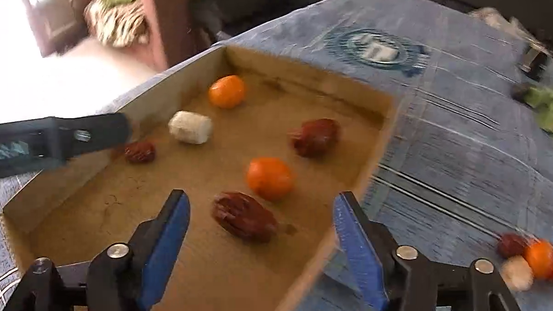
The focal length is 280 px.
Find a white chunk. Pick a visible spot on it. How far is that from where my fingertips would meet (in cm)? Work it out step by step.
Where the fingertips would meet: pixel (262, 199), depth ≈ 12.9 cm
White chunk: pixel (191, 128), depth ≈ 23.3 cm
Ahead = object depth - fingertip depth = 23.3 - 12.9 = 10.4 cm
Right of the fingertips ≈ -5.9 cm
Down from the fingertips ≈ -3.1 cm
Straight-line distance = √(ahead² + right² + down²) = √(10.4² + (-5.9)² + (-3.1)²) = 12.4 cm
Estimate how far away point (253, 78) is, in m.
0.316
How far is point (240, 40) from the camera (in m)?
0.389
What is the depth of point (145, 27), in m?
1.535
